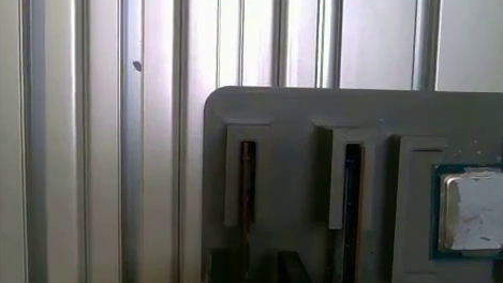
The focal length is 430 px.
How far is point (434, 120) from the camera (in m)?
0.163
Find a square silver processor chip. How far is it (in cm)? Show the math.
Location: (483, 202)
Edge pixels: (480, 256), (483, 168)
Apparent size = sqrt((483 - 480)^2 + (256 - 168)^2) = 88 px
Physical size: about 3.4 cm
Depth = focal length * physical size / apparent size = 430 * 3.4 / 88 = 16.6 cm
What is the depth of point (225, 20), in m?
0.169
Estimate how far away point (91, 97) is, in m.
0.172
